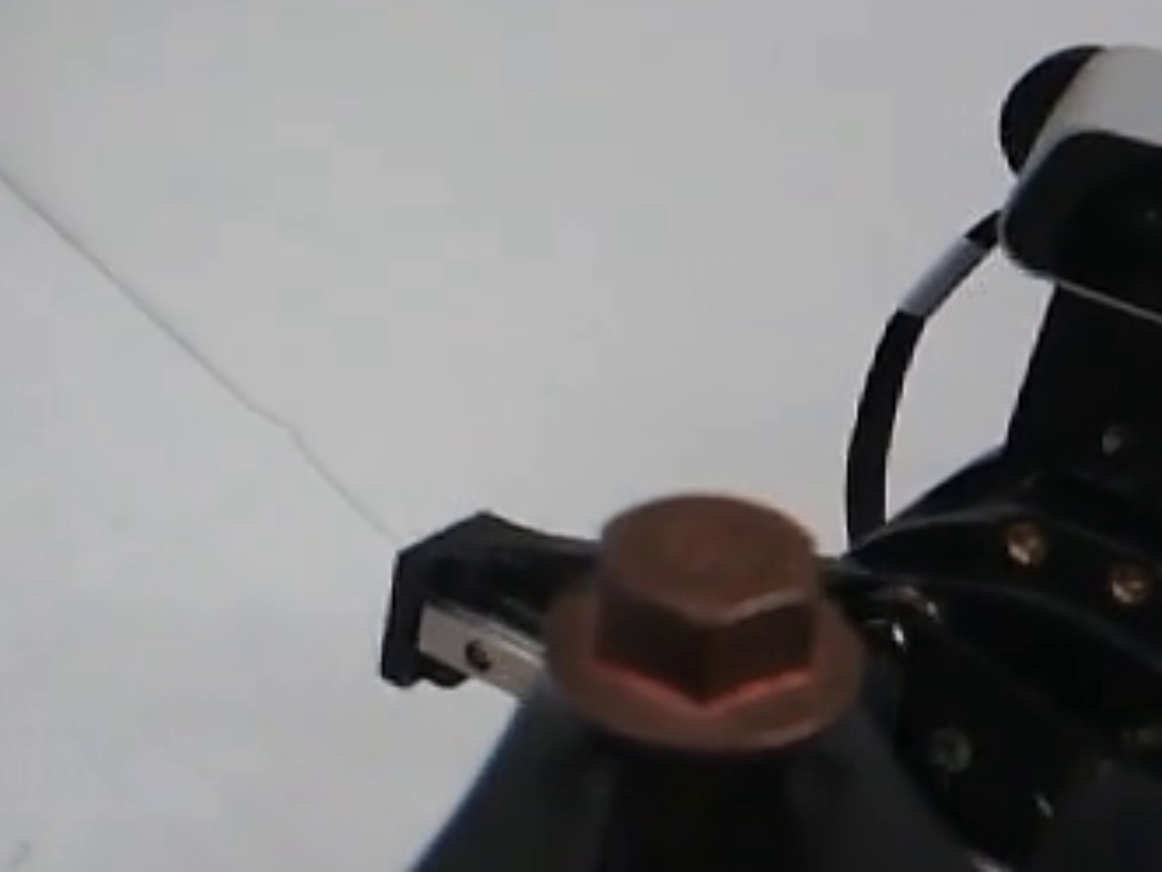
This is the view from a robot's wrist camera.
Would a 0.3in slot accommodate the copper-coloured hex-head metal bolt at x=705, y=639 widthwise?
no
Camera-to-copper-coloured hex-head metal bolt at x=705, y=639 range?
roughly 3.9in
